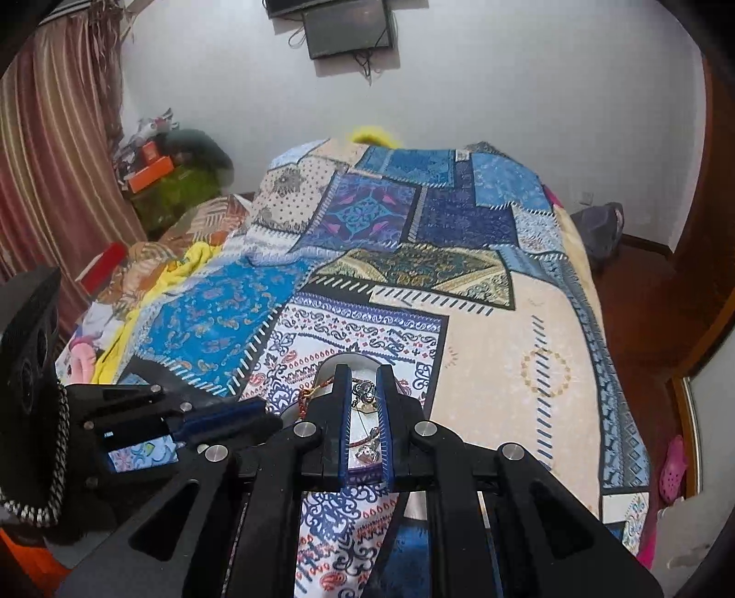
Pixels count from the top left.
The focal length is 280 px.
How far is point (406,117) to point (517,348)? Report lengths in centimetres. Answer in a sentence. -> My estimate is 129.0 centimeters.
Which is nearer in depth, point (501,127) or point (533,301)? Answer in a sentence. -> Point (533,301) is in front.
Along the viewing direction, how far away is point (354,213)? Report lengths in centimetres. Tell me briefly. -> Around 54.7 centimeters.
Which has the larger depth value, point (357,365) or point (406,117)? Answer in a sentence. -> Point (406,117) sits farther back.
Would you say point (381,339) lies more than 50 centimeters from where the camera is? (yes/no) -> No
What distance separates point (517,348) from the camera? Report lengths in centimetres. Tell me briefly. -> Approximately 23.9 centimeters.
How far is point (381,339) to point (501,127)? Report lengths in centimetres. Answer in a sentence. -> They're about 132.2 centimeters apart.
